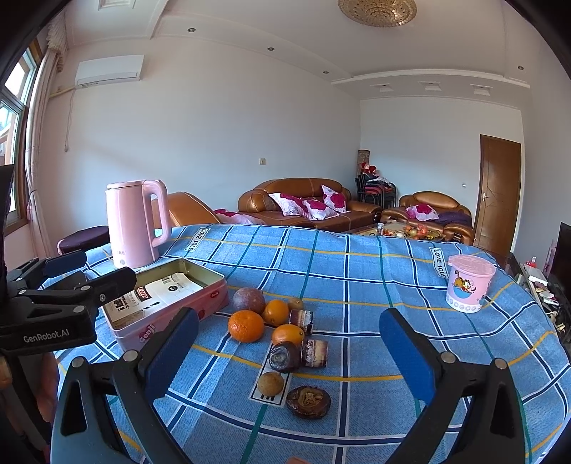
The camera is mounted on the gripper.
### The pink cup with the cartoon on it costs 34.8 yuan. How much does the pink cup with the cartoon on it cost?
34.8 yuan

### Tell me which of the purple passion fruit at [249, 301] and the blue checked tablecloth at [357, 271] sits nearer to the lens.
the purple passion fruit

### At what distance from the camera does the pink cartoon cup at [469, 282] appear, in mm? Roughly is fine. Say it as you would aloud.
two hundred seventy-seven millimetres

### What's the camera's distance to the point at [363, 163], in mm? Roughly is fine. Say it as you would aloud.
three thousand nine hundred thirty-seven millimetres

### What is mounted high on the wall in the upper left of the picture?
A white air conditioner

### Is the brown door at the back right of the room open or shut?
Shut

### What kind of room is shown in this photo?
It is a living room with leather sofas.

